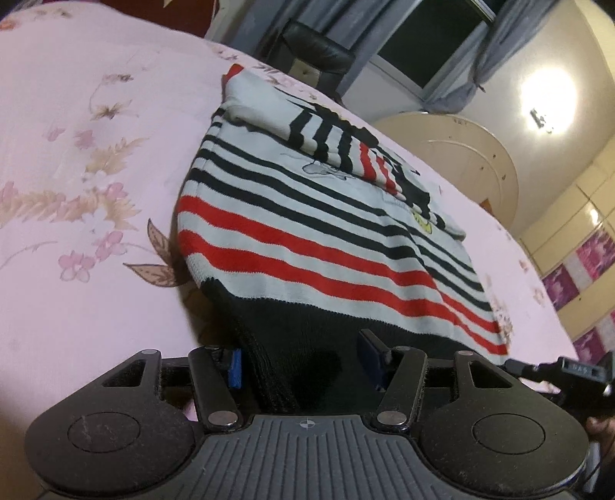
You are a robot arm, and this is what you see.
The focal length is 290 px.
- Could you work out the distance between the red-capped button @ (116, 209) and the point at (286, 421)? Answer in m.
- Not found
- Where in the image do you see the pink floral bedsheet, and how far from the camera (in m)?
- (77, 154), 0.130 m
- Give the pixel coordinates of a dark chair.
- (315, 50)
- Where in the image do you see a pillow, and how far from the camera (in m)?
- Not in this picture
- Do you see a round cream board anywhere? Answer yes or no.
- Yes
